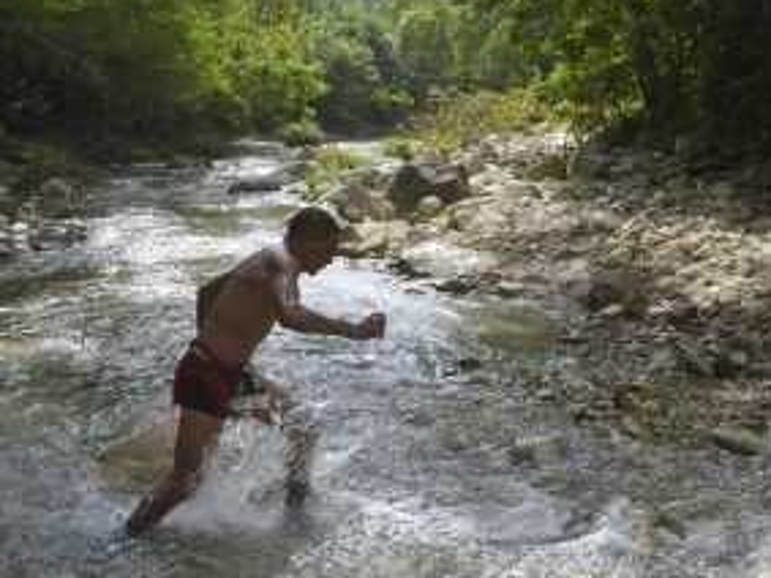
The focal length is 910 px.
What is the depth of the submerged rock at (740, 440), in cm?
512.1
